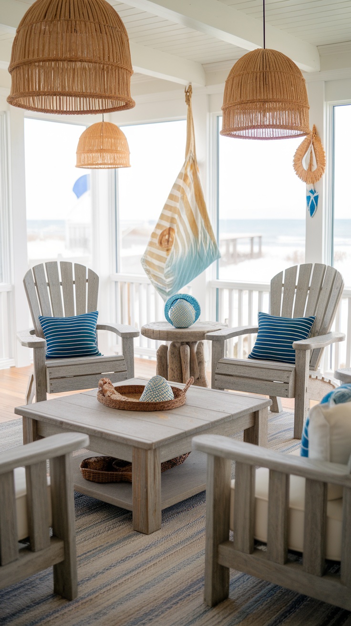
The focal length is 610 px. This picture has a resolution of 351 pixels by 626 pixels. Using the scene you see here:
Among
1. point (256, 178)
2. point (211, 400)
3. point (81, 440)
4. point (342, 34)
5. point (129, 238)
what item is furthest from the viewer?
point (129, 238)

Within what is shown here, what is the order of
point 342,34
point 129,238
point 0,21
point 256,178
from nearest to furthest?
1. point 0,21
2. point 342,34
3. point 256,178
4. point 129,238

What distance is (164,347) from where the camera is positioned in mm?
4270

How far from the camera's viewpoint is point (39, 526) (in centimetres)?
182

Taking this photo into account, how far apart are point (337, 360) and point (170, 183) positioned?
2328 millimetres

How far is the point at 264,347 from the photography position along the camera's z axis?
3885mm

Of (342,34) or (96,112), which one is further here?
(342,34)

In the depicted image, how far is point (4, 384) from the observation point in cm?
498

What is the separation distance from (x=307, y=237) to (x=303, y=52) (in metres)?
1.35

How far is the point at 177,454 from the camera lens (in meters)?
2.51

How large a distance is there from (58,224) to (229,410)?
149 inches

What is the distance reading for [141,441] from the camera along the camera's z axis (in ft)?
7.70

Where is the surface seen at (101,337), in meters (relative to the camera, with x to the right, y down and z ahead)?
(-0.74, 0.24, 6.10)

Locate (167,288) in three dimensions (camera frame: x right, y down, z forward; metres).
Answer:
(-0.07, -0.20, 5.04)

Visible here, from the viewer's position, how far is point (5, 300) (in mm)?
5539

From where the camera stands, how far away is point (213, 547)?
1891 mm

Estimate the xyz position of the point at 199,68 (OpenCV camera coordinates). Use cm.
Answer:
(20, -208, 517)

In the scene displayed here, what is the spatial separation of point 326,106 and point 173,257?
1.64m

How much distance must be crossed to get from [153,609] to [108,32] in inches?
79.1

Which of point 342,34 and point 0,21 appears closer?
point 0,21

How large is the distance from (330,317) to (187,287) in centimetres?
201

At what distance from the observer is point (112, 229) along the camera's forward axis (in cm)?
633

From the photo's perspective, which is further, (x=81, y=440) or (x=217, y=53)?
(x=217, y=53)
